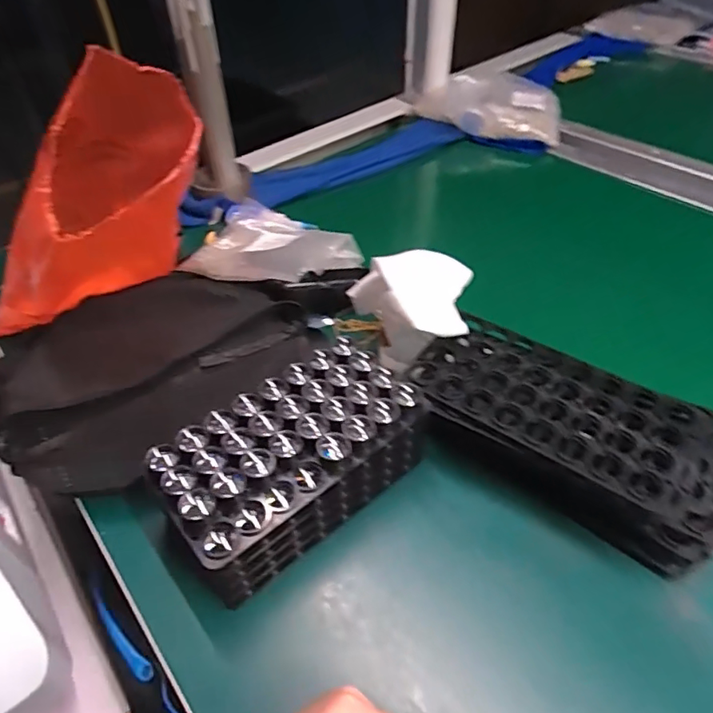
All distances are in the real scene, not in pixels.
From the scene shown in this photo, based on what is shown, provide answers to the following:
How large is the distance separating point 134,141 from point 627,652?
61.6cm

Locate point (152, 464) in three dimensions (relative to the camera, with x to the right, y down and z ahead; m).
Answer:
(-0.139, 0.073, 0.349)

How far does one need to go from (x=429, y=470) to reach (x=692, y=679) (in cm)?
21.2

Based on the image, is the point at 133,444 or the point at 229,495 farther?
the point at 133,444

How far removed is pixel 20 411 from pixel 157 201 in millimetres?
268

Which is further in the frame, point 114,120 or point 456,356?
point 114,120

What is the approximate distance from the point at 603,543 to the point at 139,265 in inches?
21.83

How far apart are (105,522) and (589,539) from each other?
0.38 m

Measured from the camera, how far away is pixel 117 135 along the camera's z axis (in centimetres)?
53.0

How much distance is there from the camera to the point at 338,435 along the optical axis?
1.201ft

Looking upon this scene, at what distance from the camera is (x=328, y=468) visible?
35.8 centimetres

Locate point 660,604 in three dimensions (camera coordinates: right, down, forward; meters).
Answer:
(0.208, 0.171, 0.372)

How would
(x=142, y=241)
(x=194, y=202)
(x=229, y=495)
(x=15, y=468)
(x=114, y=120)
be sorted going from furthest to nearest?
(x=194, y=202), (x=142, y=241), (x=114, y=120), (x=15, y=468), (x=229, y=495)

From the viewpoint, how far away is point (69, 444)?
0.46 metres

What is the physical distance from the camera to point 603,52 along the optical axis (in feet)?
3.79

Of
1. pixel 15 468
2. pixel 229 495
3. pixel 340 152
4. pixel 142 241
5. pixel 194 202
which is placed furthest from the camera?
pixel 340 152

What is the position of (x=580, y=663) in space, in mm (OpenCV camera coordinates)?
(153, 210, 367)

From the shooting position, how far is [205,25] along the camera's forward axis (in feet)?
2.01

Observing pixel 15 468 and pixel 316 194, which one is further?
pixel 316 194

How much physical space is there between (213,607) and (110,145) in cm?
46.1

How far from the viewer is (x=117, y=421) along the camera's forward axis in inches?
18.47

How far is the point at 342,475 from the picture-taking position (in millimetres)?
361

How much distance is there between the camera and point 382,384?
15.84 inches
